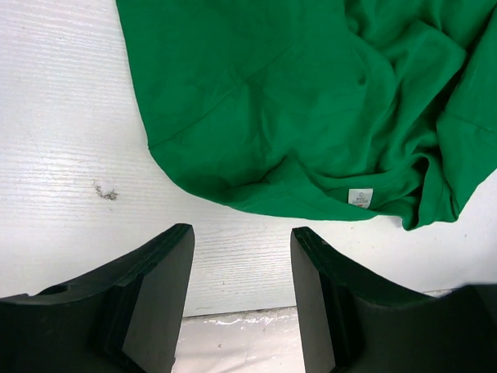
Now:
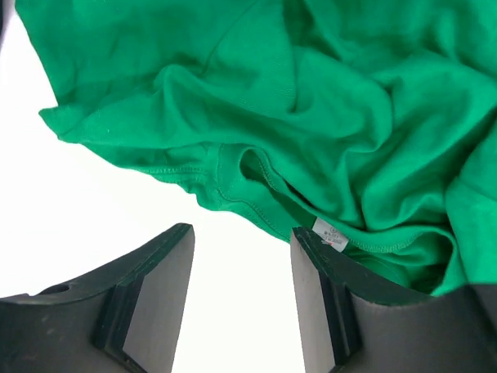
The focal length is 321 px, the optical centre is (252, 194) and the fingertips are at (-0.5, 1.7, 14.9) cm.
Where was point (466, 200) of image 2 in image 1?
[452, 126]
